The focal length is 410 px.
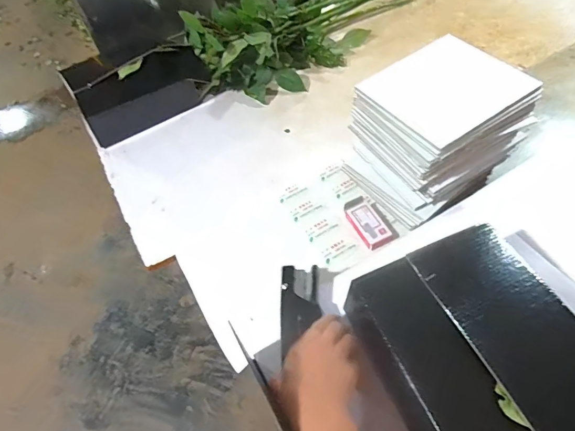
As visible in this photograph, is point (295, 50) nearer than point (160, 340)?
Yes

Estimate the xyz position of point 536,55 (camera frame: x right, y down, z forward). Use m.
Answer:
(0.512, -0.329, 0.837)

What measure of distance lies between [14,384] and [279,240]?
1307mm

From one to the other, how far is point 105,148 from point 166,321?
0.75m

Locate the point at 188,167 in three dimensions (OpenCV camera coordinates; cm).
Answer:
(-18.5, -9.1, 76.4)

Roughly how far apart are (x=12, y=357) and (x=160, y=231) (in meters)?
1.14

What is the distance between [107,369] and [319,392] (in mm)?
1137

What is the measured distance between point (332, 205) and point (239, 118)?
30.0 centimetres

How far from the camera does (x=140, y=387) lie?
1.28 meters

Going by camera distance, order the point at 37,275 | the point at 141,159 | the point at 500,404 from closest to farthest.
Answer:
the point at 500,404 → the point at 141,159 → the point at 37,275

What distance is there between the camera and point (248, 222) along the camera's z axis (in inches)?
25.77

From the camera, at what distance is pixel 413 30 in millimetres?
920

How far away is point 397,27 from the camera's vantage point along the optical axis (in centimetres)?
93.2

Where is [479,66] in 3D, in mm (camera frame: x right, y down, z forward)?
(263, -205, 558)

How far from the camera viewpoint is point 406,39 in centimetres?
90.8

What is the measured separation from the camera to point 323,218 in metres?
0.64

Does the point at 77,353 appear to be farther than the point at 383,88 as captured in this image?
Yes

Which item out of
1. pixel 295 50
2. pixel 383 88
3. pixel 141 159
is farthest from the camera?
pixel 295 50

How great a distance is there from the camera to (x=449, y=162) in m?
0.53

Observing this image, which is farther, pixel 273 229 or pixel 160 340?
pixel 160 340

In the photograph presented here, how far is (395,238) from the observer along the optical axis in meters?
0.60

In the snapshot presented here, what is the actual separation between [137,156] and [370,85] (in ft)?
1.54

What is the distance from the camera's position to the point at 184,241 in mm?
660
